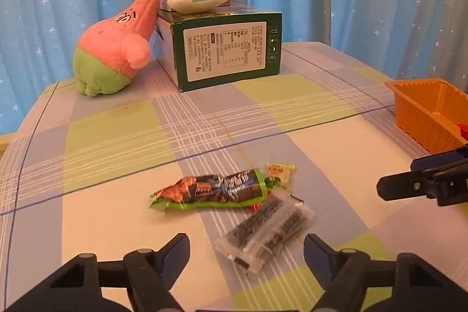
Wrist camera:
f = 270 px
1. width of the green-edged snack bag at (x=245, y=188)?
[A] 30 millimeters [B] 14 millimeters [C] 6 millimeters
A
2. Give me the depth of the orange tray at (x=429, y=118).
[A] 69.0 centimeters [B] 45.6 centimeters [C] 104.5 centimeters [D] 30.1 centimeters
D
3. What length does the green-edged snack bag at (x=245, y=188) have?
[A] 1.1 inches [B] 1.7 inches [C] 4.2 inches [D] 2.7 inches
C
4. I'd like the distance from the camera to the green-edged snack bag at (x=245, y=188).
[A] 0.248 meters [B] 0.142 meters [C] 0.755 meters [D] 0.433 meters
A
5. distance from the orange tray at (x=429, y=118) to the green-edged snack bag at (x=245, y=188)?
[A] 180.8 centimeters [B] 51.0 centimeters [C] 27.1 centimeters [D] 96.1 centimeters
C
